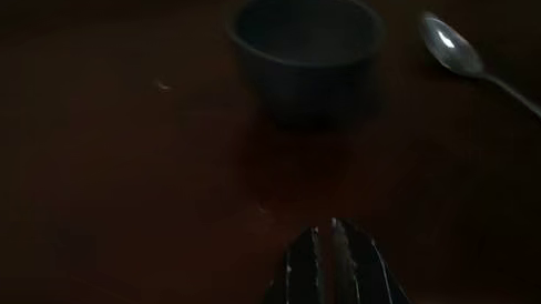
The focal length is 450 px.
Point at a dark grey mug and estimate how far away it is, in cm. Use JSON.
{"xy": [308, 43], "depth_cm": 34.1}
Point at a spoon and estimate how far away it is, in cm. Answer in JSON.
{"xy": [451, 49], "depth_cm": 38.9}
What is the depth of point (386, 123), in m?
0.342
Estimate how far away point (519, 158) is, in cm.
32.2
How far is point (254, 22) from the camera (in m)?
0.322
